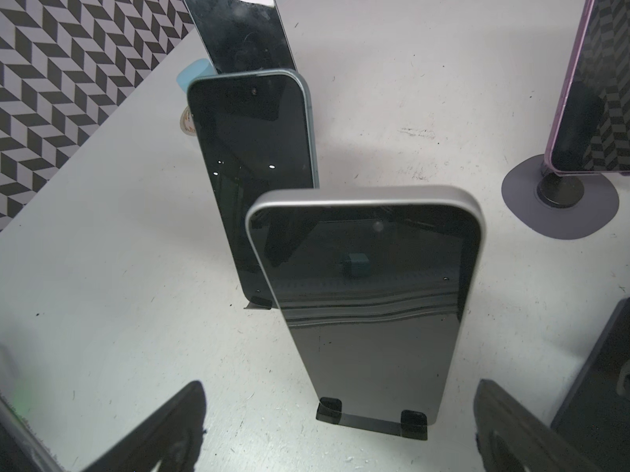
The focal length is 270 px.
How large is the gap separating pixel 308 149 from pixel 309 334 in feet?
0.293

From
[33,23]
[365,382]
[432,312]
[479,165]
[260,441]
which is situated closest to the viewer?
[432,312]

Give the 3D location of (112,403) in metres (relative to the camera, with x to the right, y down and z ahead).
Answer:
(-0.187, 0.146, 0.250)

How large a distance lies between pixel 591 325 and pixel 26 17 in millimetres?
752

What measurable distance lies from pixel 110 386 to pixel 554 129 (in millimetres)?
414

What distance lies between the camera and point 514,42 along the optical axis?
31.6 centimetres

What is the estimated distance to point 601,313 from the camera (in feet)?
0.556

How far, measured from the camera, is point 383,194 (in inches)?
2.77

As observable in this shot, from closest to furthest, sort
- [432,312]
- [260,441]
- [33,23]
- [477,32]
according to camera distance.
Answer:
[432,312], [260,441], [477,32], [33,23]

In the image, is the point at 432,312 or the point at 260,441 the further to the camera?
the point at 260,441

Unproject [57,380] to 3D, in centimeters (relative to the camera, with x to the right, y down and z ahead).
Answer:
(-26.1, 13.9, 28.0)

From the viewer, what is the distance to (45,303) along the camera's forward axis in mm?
338

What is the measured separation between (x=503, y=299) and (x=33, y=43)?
0.693 meters

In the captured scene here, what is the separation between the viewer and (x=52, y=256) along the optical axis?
0.377 metres

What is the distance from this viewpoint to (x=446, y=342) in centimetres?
10.1

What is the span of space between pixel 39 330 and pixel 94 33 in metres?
0.460

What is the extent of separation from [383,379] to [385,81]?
34.5cm

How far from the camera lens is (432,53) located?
1.144 ft

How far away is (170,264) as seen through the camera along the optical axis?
308mm

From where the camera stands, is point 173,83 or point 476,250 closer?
point 476,250

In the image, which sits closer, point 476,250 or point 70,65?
point 476,250

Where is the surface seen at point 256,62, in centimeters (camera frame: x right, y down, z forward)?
(-5.2, -14.8, 25.1)

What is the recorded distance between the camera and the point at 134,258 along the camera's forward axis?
1.081 feet
